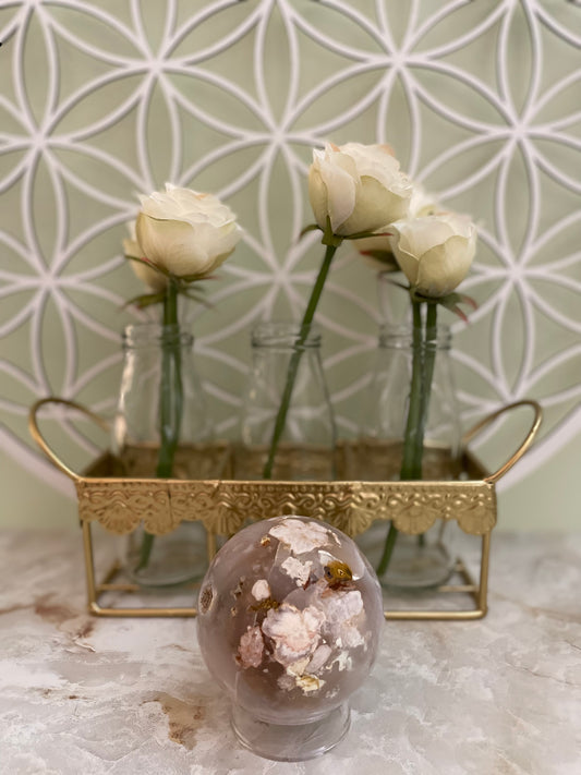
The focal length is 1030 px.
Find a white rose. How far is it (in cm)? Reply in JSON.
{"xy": [185, 231], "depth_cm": 49.3}
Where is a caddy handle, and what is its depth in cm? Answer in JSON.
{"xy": [43, 439], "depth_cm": 52.5}
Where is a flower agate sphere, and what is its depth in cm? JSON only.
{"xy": [289, 633], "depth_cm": 42.2}
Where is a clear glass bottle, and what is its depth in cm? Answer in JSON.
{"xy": [391, 445], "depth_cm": 56.8}
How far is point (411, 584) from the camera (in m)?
0.560
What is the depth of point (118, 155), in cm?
59.5
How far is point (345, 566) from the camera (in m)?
0.439
